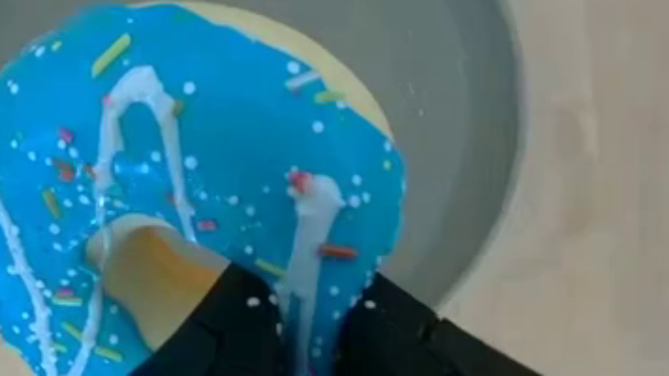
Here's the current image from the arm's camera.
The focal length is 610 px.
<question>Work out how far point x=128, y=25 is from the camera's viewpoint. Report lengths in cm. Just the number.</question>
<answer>8.0</answer>
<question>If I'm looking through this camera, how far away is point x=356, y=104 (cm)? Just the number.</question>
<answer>8.1</answer>
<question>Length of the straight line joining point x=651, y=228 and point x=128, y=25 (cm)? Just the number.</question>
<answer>23.6</answer>
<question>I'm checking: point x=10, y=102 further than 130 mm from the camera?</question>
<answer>Nope.</answer>
